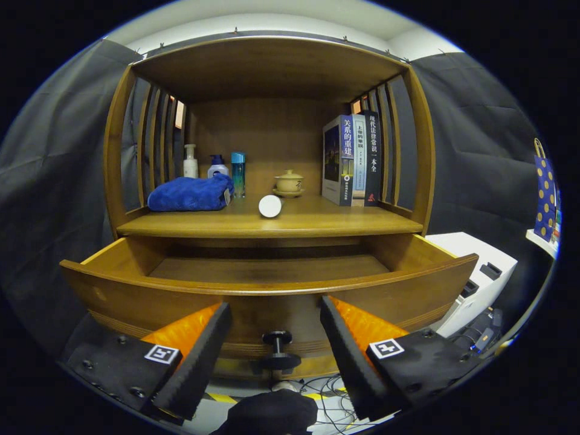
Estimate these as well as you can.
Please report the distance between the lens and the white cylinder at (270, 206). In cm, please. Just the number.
33.9

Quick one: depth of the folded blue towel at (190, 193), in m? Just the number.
0.381

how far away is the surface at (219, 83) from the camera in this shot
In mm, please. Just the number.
412

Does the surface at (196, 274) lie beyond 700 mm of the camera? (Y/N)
N

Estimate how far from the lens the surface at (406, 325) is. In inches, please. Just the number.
7.0

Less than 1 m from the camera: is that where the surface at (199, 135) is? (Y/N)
Y

